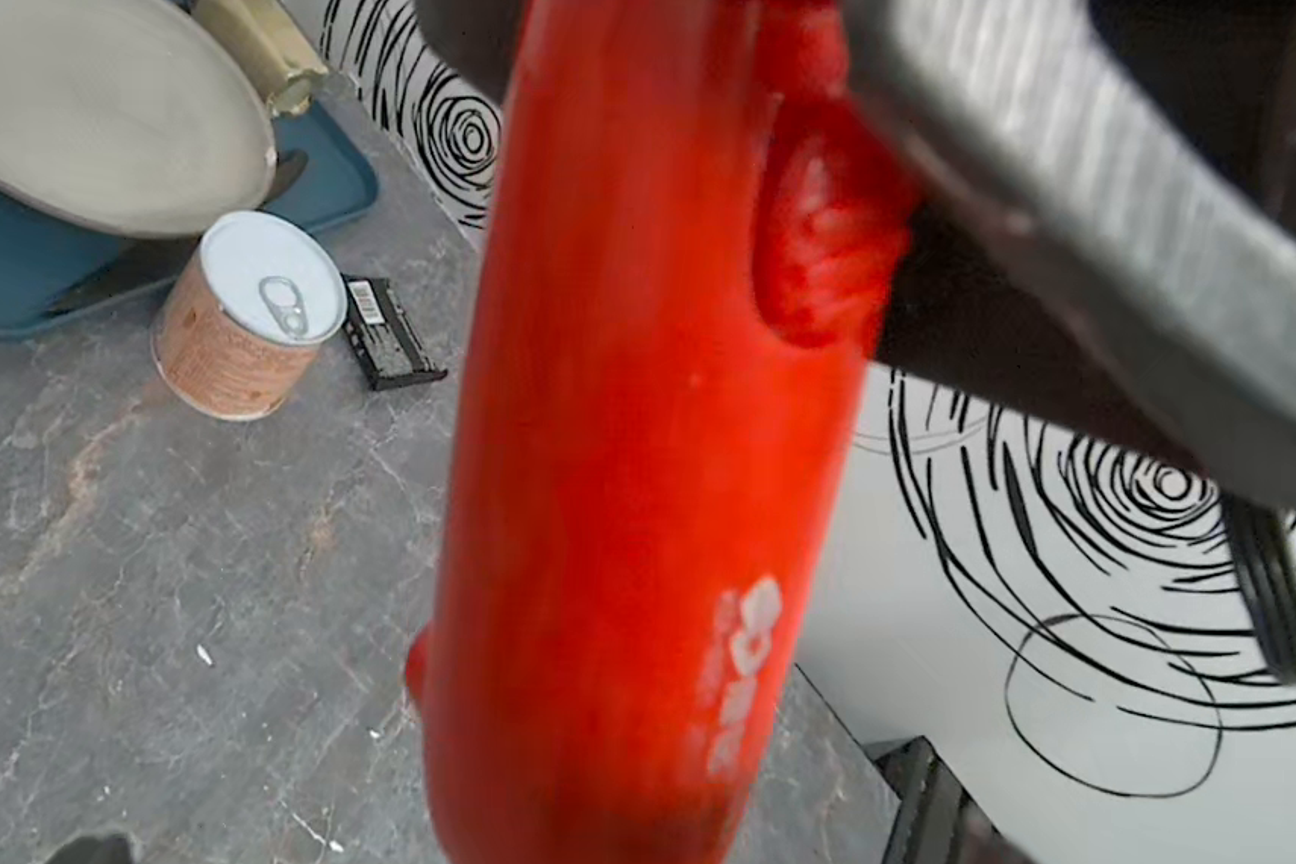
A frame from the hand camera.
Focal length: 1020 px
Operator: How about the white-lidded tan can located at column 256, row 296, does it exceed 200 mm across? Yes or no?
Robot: No.
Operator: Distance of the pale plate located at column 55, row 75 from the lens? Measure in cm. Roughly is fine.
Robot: 55 cm.
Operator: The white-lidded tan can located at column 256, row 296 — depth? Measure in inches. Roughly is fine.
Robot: 19 in.
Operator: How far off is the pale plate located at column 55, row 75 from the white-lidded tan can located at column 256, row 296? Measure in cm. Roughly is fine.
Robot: 18 cm.
